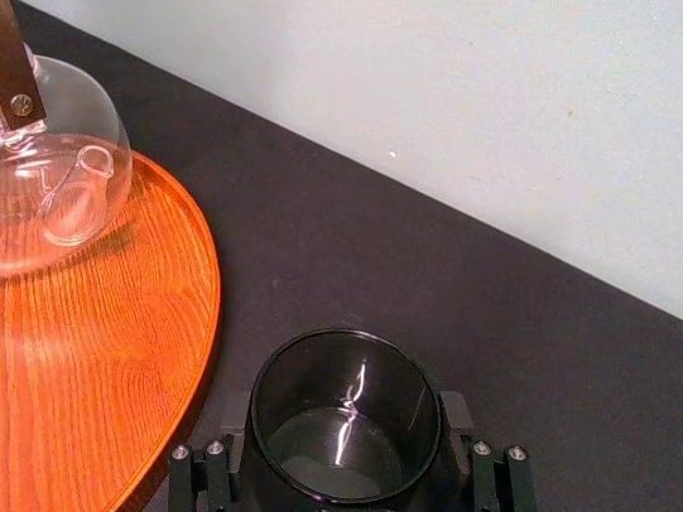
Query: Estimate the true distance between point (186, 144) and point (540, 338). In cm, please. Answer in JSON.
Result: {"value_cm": 28.5}
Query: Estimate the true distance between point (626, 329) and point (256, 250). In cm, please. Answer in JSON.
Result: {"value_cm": 22.0}
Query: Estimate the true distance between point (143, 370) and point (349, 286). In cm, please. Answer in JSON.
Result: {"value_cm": 11.9}
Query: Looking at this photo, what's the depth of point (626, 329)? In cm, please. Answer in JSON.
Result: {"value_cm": 28.6}
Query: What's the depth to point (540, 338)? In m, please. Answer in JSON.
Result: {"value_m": 0.275}
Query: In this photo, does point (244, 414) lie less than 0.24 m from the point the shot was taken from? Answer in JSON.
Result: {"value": true}
